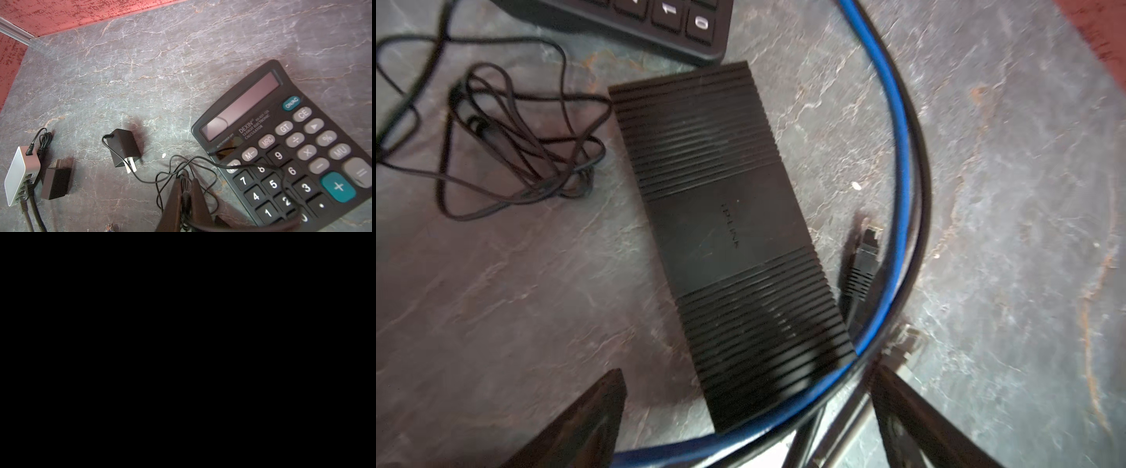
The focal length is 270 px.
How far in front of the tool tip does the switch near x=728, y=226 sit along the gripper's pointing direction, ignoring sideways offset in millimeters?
About 47 mm
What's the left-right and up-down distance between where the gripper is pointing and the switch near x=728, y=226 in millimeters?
Left: 7 mm / up: 36 mm
